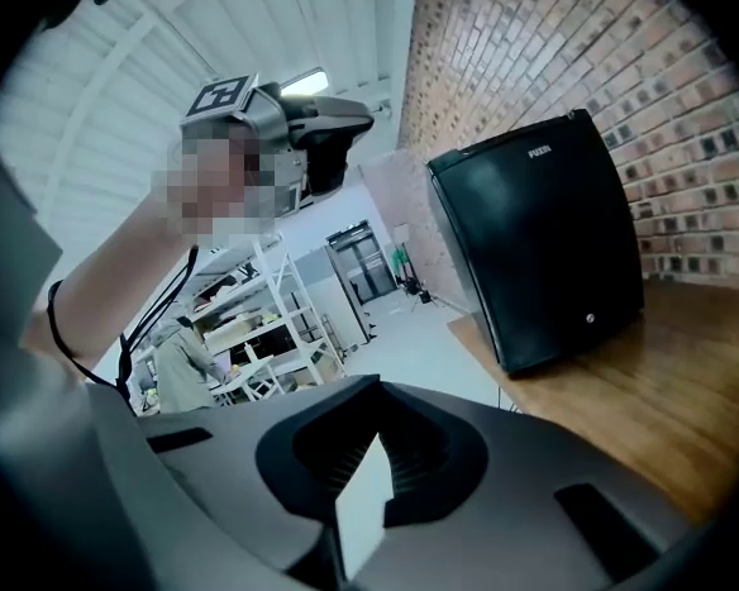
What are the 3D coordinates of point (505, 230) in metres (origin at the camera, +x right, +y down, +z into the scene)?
(0.247, -0.114, 0.289)

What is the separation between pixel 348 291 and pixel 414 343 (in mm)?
1441

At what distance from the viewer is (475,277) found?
13.77 inches

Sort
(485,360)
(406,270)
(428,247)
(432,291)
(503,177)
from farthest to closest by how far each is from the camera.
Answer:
(406,270) → (432,291) → (428,247) → (485,360) → (503,177)

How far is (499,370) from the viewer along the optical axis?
40.1 centimetres

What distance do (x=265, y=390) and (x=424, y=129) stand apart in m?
2.744

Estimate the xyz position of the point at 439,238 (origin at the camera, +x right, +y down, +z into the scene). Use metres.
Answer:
(0.897, -0.723, 2.279)

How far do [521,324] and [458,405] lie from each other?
356 mm

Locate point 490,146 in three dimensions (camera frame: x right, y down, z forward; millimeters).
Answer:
(222, -273, 254)

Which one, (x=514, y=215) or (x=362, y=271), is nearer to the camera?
(x=514, y=215)

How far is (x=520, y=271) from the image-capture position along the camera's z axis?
0.297 meters

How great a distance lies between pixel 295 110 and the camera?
0.129 metres

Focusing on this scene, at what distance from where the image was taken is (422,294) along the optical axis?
4144 mm

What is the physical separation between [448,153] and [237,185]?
1.149ft

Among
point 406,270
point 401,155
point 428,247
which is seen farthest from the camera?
point 406,270

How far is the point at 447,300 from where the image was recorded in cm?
321.2

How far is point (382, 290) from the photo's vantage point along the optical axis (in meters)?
5.707

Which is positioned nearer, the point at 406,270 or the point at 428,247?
the point at 428,247

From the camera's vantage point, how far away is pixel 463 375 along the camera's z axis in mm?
1495

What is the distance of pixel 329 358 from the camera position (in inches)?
83.24

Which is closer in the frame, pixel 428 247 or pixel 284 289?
pixel 428 247

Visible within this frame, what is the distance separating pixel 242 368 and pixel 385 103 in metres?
3.200

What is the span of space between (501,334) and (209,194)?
0.487 m
